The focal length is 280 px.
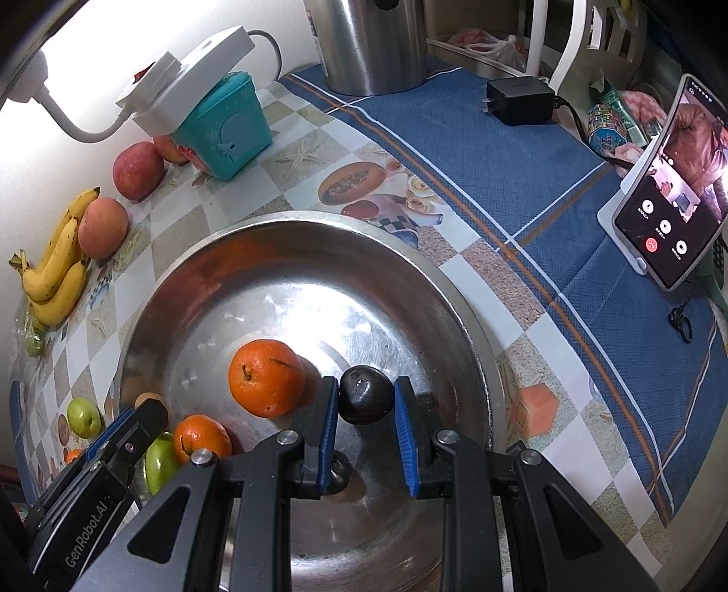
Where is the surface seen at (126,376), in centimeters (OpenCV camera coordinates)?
(-16.4, 4.4, 13.9)

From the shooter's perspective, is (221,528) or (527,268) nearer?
(221,528)

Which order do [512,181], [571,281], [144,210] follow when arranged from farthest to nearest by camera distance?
[144,210] → [512,181] → [571,281]

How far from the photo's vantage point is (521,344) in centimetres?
13.8

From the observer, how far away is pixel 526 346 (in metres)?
0.137

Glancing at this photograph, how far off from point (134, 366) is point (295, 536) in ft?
0.504

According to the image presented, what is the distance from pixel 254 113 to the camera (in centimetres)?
18.9

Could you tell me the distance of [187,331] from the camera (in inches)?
6.60

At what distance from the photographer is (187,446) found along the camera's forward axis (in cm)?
11.8

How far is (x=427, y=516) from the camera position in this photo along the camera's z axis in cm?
10.9

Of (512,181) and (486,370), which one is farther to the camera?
(512,181)

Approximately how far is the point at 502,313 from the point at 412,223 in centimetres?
8.0

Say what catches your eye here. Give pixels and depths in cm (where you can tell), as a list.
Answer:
- big orange (266,377): 12.1 cm
- smaller orange (202,439): 12.1 cm
- white stand (607,217)

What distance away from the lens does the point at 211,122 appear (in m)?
0.160

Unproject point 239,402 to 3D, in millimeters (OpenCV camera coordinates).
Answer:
(-62, 45, 126)

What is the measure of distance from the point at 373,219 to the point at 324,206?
0.126 feet

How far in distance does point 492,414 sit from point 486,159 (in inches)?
7.56

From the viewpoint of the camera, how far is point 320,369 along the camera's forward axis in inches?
6.00
